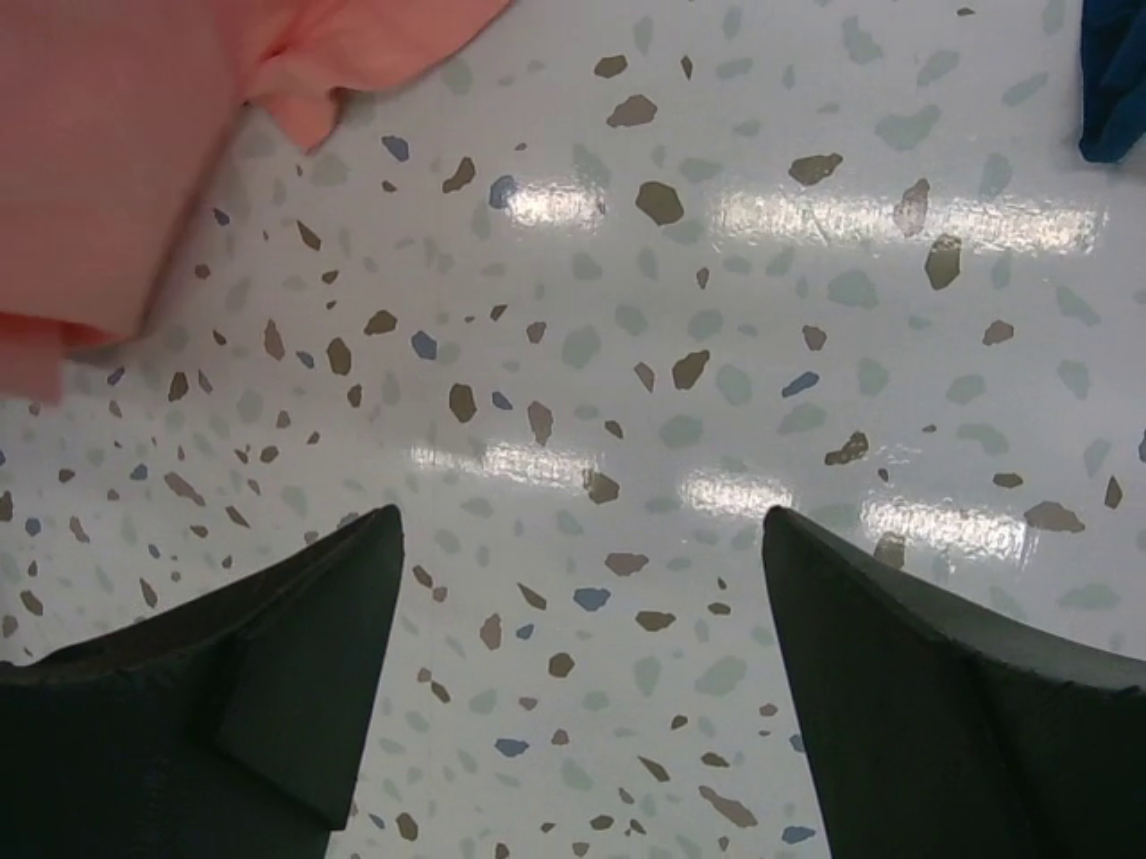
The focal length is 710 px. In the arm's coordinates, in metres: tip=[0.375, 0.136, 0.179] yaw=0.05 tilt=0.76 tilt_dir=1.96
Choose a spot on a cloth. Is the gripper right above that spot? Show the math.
Cloth: at (1112, 49)
Going straight down, the gripper lands at: (701, 421)
Error right in the picture ≈ 0.135 m
Error up in the picture ≈ 0.133 m
Picture right, in the arm's axes = (cos(yaw), sin(yaw)) = (cos(0.05), sin(0.05)) = (0.999, 0.050)
Picture up, in the arm's axes = (-sin(yaw), cos(yaw)) = (-0.050, 0.999)
Move = error right × picture right + error up × picture up = 0.135 × (0.999, 0.050) + 0.133 × (-0.050, 0.999) = (0.128, 0.140) m
Goal = tip + move = (0.375, 0.136) + (0.128, 0.140) = (0.503, 0.276) m
Distance to move = √(0.128² + 0.140²) = 0.190 m
Lined up (within 0.02 m)? 0.190 ≥ 0.02, so no
